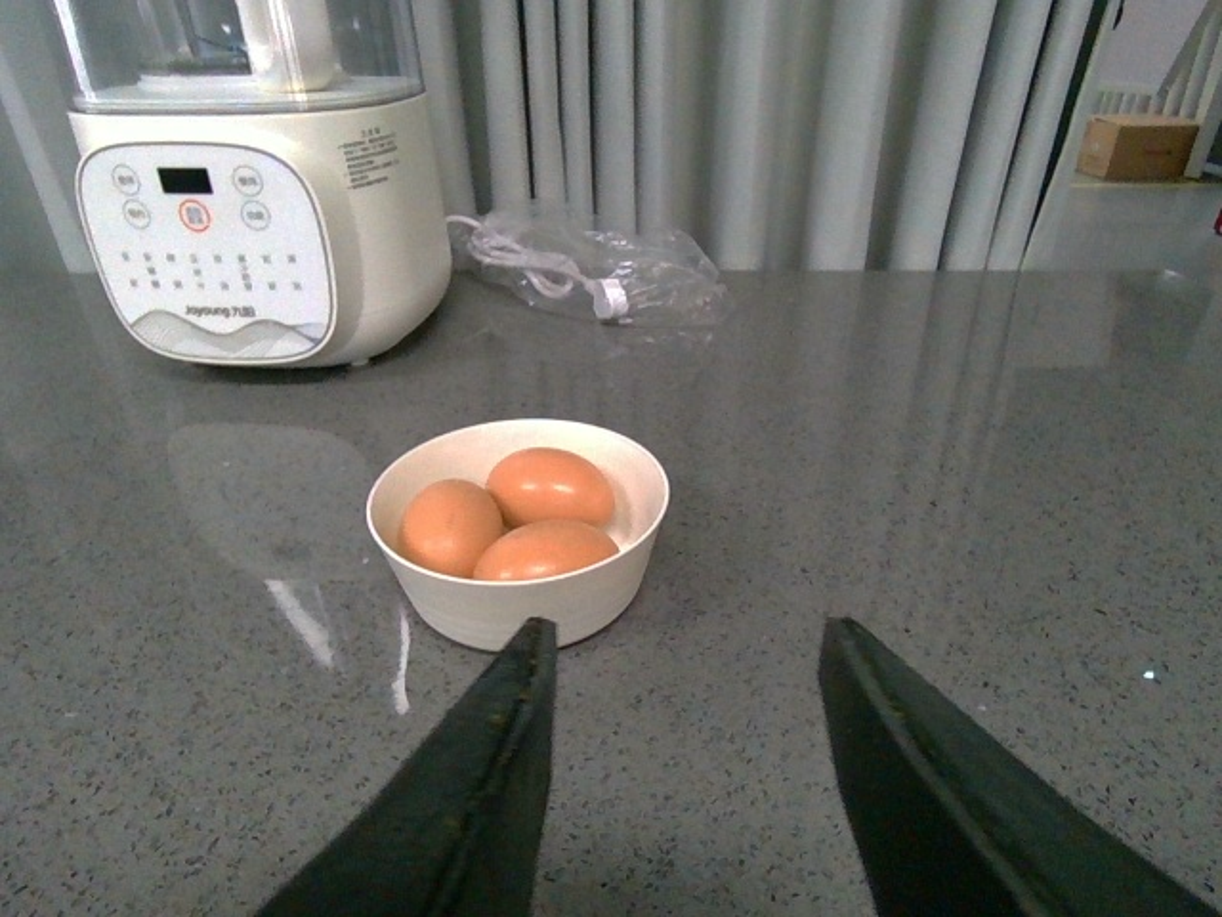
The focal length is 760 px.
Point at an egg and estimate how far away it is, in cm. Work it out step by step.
Pixel: (558, 545)
Opposite edges: (479, 558), (611, 539)
Size in the image = √((611 - 479)² + (558 - 539)²) = 133 px
Actual size ≈ 4.9 cm
Depth = focal length × actual size / size in the image = 760 × 4.9 / 133 = 28.0 cm
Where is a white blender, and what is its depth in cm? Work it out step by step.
Pixel: (260, 190)
Opposite edges: (79, 196), (434, 153)
Size in the image = √((434 - 79)² + (196 - 153)²) = 358 px
Actual size ≈ 21.4 cm
Depth = focal length × actual size / size in the image = 760 × 21.4 / 358 = 45.4 cm
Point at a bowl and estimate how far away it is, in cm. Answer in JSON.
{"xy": [478, 612], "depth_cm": 26.4}
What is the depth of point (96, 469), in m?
0.41
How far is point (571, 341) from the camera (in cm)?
56.8
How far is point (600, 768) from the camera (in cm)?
24.4
